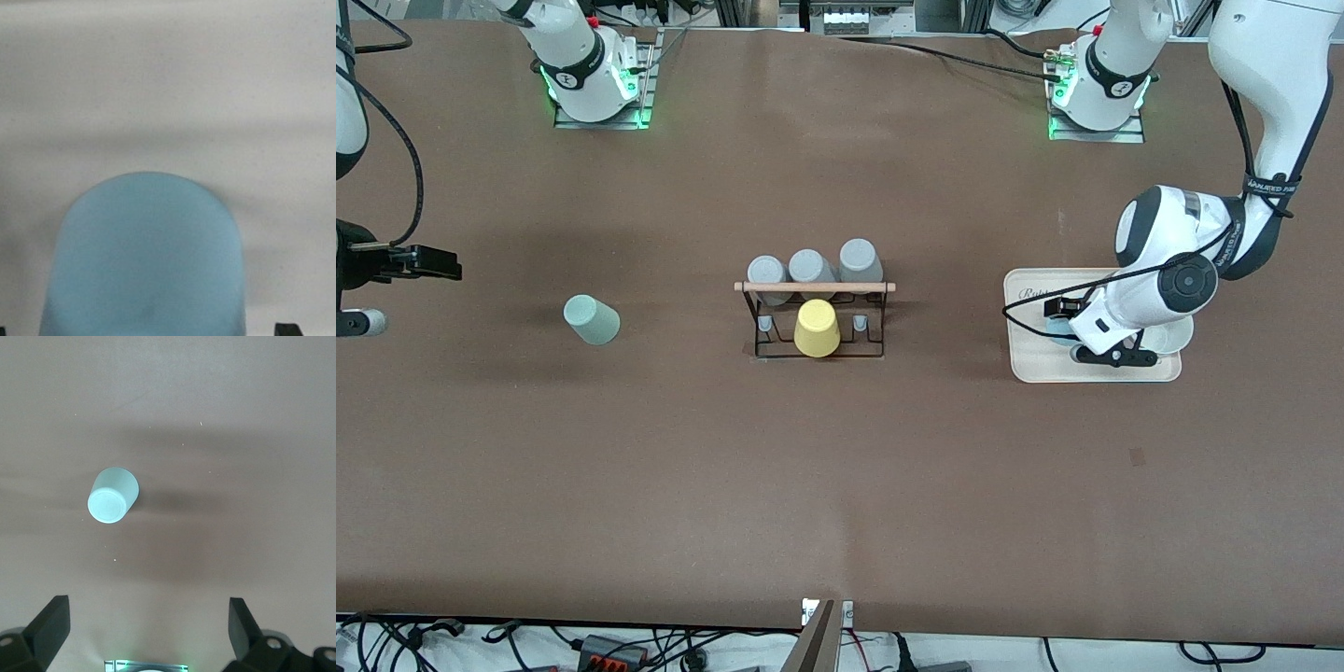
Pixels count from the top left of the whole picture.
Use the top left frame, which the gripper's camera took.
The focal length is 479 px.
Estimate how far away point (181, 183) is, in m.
0.18
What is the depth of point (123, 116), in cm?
17.3
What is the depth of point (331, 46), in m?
0.17
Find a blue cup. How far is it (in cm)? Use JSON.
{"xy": [142, 305], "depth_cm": 11.9}
